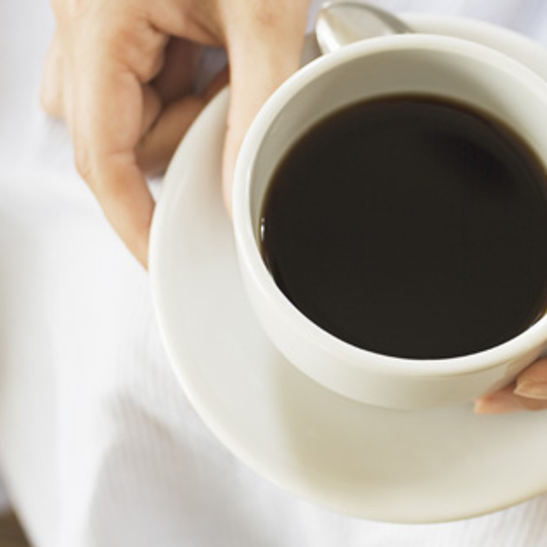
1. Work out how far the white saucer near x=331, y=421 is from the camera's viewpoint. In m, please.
0.405 m
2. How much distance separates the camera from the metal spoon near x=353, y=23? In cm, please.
41.2 cm
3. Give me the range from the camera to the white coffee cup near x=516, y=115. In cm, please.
40.6 cm
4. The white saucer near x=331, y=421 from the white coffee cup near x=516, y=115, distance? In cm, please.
9.8 cm
